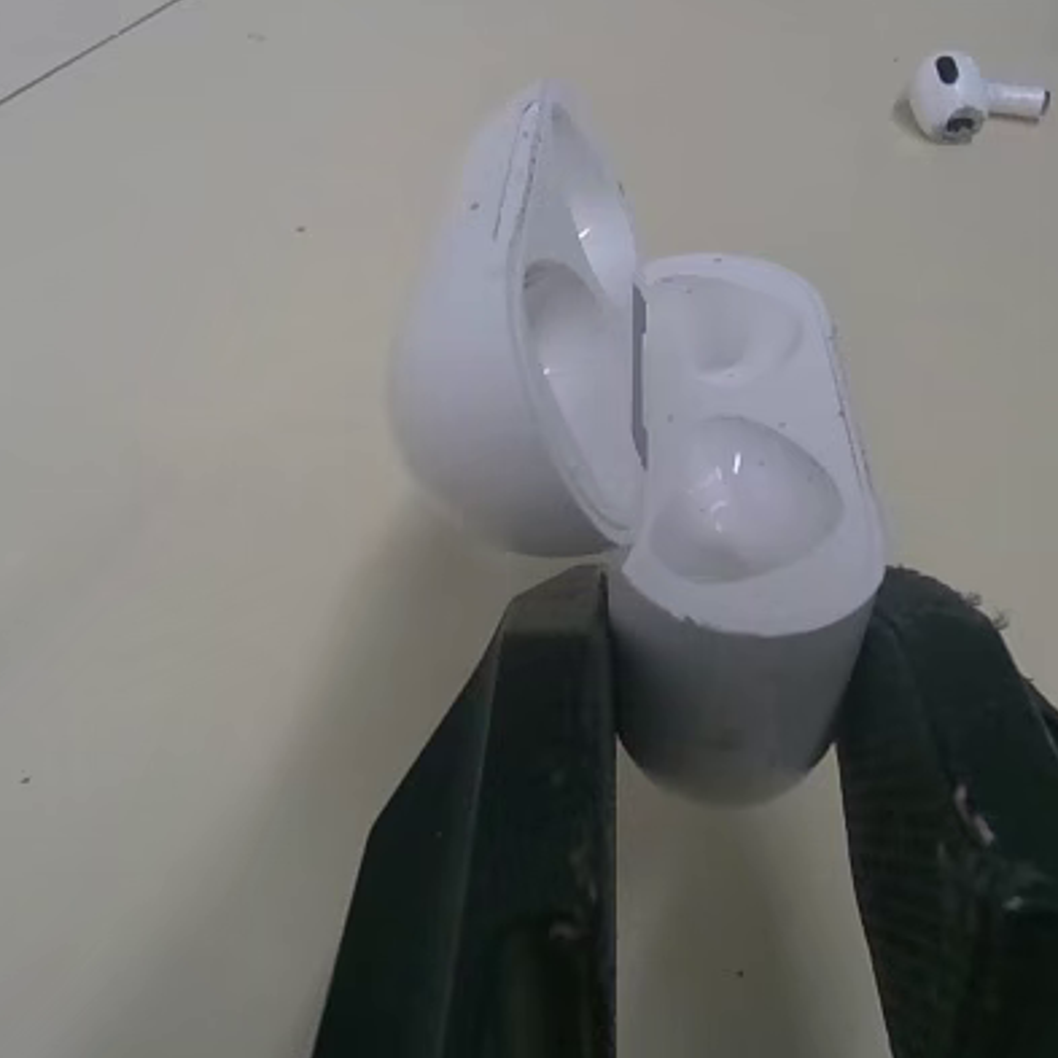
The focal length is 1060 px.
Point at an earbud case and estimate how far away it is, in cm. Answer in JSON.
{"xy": [596, 402], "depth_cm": 8.6}
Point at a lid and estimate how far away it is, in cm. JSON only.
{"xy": [512, 372], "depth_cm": 7.1}
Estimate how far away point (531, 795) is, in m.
0.065
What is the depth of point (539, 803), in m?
0.064
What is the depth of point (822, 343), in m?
0.098
